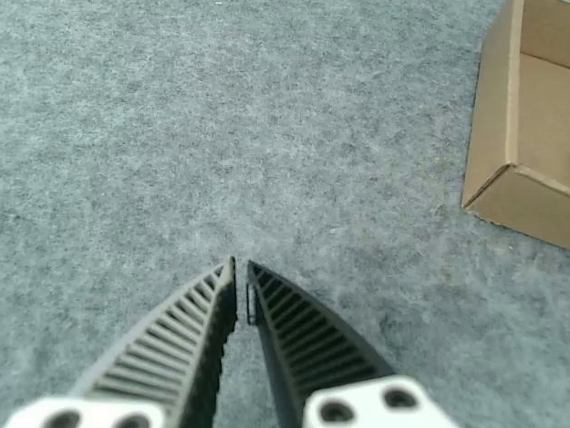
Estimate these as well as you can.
The spot at <479, 42> vs the spot at <2, 130>, which is nearer the lens? The spot at <2, 130> is closer to the camera.
Depth of the spot at <181, 146> from the viewer? Somewhere near 0.208 m.
I'm checking: the spot at <225, 92> further than 0.3 m from the camera? Answer yes or no. no
does the spot at <434, 74> sit closer to the lens than the spot at <261, 256> does
Answer yes or no. no
